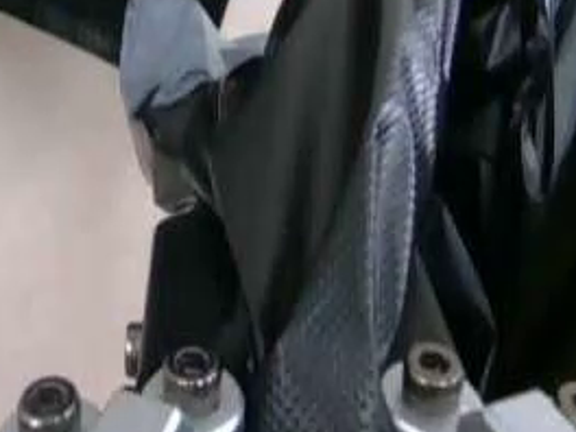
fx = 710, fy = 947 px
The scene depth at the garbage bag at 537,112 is 14.8 cm.
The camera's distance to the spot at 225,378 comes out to 9.9 cm.
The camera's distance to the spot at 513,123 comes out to 14.6 cm.
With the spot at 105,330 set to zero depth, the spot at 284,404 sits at -37.9 cm.
